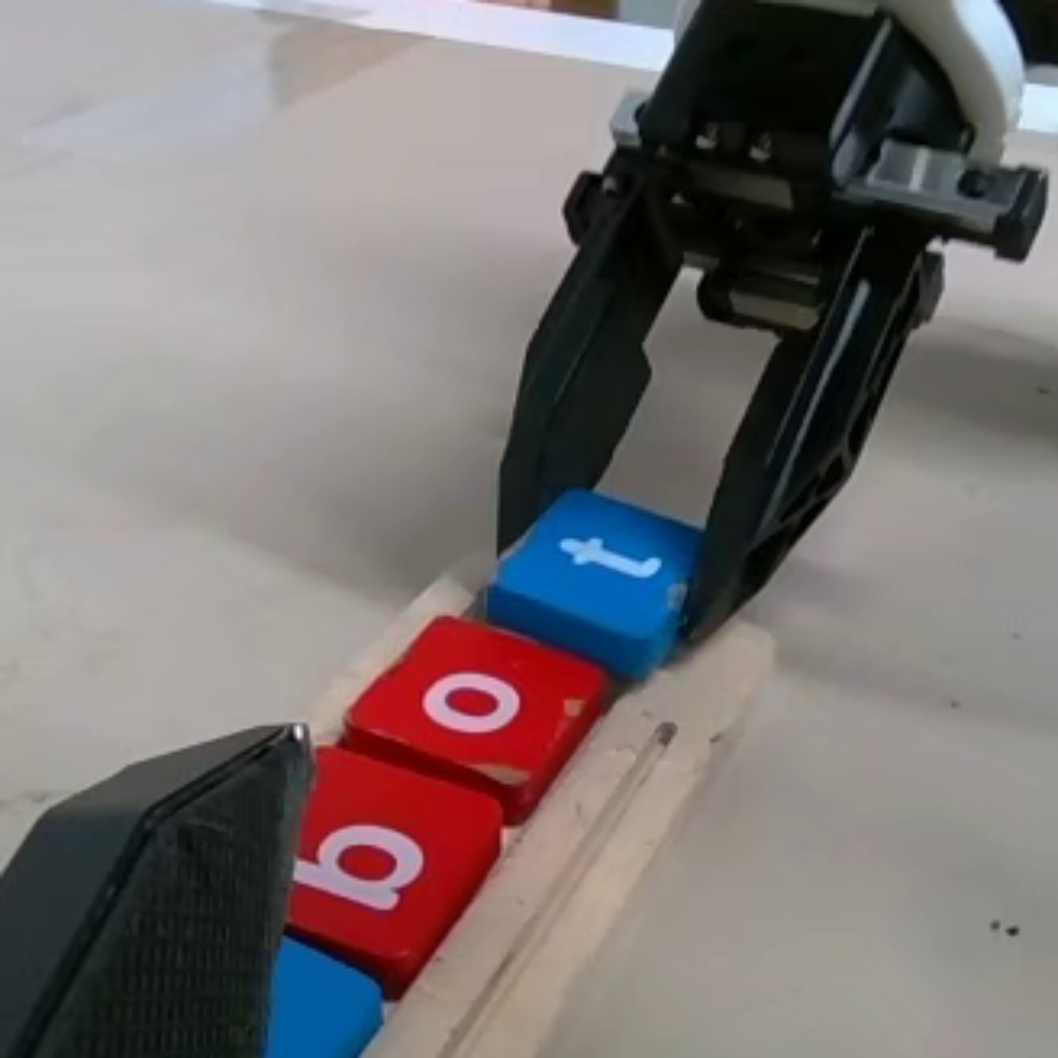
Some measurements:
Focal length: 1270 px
**For the blue block at (x=595, y=578), is its width over 4 cm? Answer yes or no.**
No

